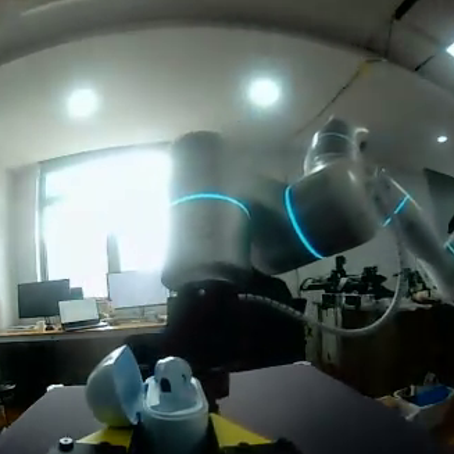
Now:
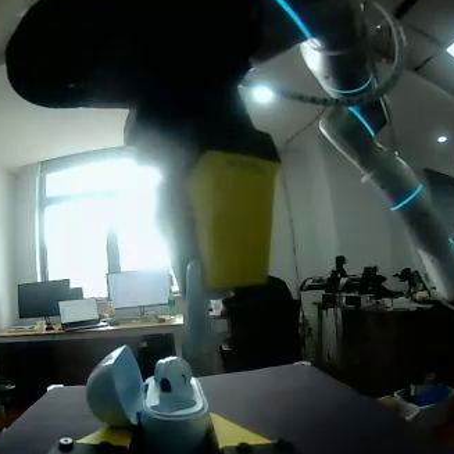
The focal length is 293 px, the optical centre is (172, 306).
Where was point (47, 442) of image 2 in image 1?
[47, 442]
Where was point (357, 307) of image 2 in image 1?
[357, 307]
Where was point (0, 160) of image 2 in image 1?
[0, 160]
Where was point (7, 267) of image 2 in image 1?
[7, 267]
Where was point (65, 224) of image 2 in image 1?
[65, 224]
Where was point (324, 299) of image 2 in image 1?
[324, 299]
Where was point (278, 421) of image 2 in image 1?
[278, 421]
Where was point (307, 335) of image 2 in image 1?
[307, 335]
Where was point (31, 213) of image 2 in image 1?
[31, 213]
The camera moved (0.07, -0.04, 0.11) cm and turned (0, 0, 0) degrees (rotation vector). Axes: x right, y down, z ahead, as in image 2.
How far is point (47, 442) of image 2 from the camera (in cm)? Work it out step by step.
Same point in image 1: (47, 442)
Lens distortion: too large to triangulate
Depth ≈ 41.4 cm
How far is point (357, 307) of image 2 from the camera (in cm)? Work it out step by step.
Same point in image 1: (357, 307)
Lens distortion: too large to triangulate
Depth ≈ 170.4 cm
